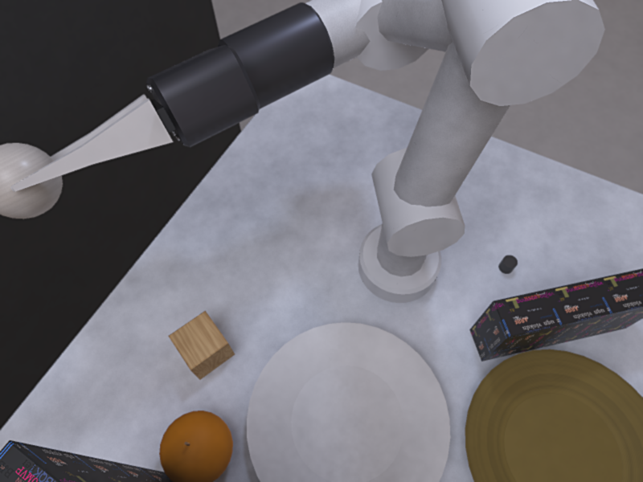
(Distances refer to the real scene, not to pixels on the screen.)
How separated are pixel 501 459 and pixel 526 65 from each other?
392mm

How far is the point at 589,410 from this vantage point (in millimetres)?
517

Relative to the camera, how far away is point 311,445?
502mm

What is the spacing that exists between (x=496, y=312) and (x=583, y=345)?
153 millimetres

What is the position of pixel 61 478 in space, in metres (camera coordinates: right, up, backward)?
(-0.130, -0.118, -0.242)

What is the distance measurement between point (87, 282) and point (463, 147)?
675mm

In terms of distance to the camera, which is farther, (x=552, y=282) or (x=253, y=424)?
(x=552, y=282)

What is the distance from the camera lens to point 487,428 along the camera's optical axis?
1.646 ft

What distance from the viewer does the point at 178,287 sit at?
0.593m

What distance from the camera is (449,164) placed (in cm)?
37.7

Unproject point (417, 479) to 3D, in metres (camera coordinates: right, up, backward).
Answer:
(0.094, -0.234, -0.478)

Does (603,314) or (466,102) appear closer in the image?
(466,102)

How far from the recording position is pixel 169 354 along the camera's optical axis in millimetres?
553

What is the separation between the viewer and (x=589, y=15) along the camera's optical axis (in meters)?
0.255

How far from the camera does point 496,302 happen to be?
482mm

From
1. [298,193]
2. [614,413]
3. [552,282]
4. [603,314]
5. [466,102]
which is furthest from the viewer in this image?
[298,193]

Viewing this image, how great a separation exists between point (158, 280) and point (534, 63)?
18.78 inches
